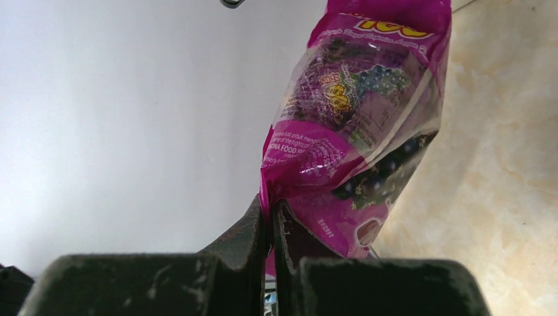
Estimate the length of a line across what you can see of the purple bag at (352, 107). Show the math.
Physical size ≈ 8.4 cm
Edge pixels: (292, 78), (428, 143)
Size in pixels = sqrt((428 - 292)^2 + (143 - 78)^2) = 151 px
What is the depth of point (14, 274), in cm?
23.4
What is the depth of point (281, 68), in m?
0.481
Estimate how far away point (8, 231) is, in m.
0.486
